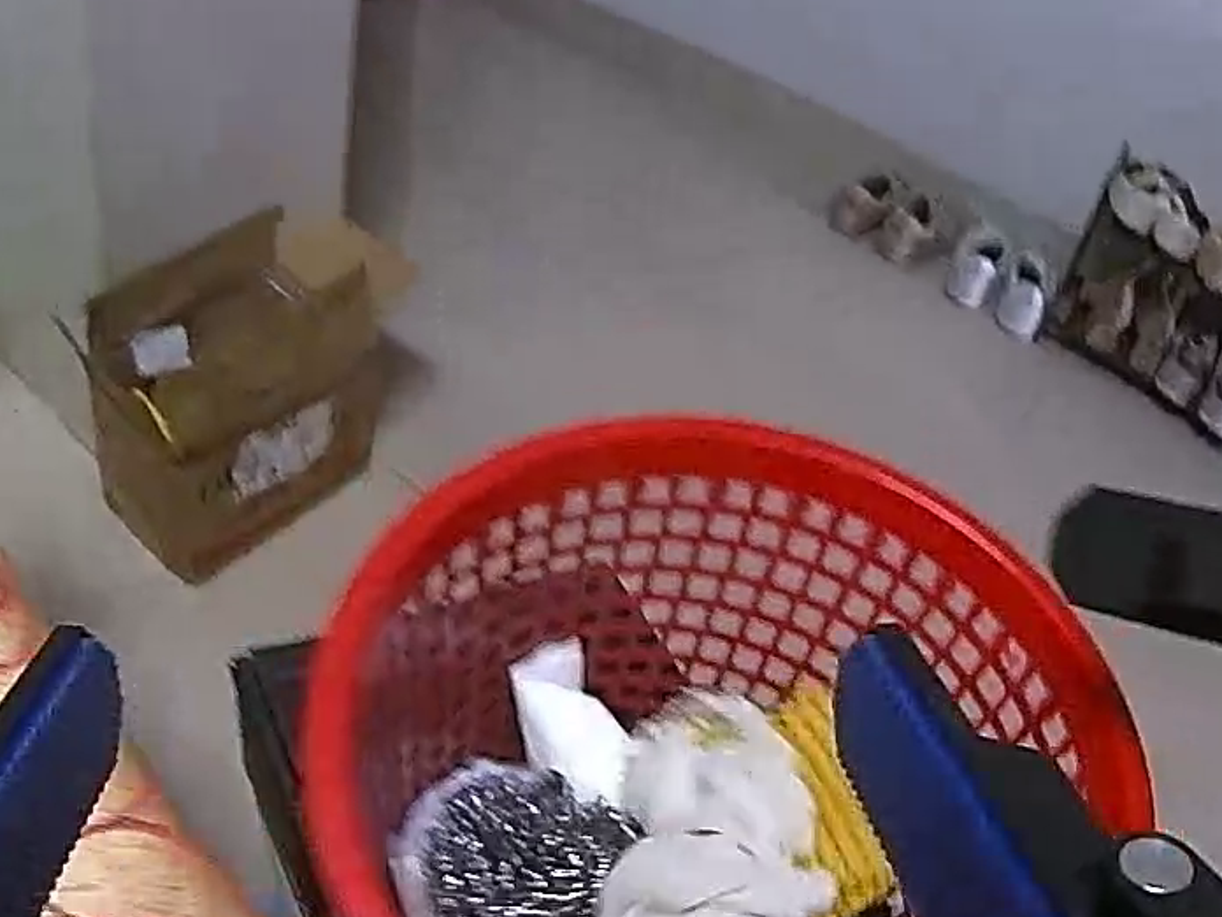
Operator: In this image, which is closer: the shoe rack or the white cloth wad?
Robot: white cloth wad
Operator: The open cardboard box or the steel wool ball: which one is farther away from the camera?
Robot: open cardboard box
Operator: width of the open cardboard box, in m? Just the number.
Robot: 0.357
